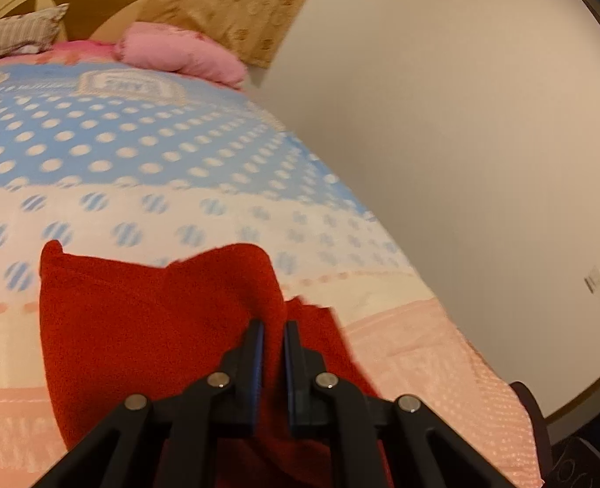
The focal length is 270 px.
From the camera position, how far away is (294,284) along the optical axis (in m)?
0.31

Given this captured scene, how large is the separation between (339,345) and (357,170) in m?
1.49

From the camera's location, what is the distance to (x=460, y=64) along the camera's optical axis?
1027mm

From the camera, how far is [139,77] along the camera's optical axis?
59.7cm

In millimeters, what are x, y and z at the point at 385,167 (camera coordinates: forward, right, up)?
(1473, 498, 445)

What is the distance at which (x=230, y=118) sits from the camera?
0.64m

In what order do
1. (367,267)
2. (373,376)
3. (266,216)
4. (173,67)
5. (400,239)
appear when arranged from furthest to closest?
(400,239), (173,67), (367,267), (266,216), (373,376)

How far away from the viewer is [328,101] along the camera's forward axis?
1689mm

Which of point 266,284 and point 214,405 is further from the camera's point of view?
point 266,284

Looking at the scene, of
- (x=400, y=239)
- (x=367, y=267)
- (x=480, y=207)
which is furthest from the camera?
(x=400, y=239)

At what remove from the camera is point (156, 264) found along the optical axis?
8.89 inches

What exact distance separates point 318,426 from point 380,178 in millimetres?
1573

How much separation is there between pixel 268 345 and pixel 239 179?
35.5 centimetres

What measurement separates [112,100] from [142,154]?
25.4cm

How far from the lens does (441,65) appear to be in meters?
1.11

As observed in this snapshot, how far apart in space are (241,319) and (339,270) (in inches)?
10.59

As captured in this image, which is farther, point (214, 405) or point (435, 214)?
point (435, 214)

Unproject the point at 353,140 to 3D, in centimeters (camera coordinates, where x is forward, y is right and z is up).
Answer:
(160.0, 35.0, 65.3)

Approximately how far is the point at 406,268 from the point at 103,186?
55.5cm

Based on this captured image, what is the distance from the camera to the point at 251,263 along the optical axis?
0.13 meters

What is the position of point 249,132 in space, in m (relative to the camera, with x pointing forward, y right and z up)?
(0.615, -0.118, 0.273)

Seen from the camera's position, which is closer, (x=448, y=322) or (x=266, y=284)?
(x=266, y=284)

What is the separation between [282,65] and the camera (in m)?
1.50
